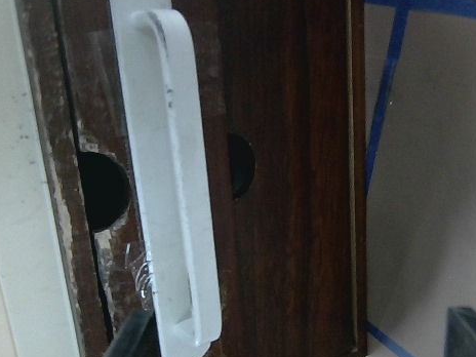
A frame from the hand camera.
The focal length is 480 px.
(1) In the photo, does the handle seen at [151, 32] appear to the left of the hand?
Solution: Yep.
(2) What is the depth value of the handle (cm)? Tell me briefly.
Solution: By my estimate, the handle is 21.2cm from the camera.
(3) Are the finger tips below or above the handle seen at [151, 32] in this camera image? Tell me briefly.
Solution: The finger tips appear below the handle seen at [151, 32] in the camera image.
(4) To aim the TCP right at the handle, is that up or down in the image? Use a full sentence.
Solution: For pointing at the handle, the required shift in the wrist image is up.
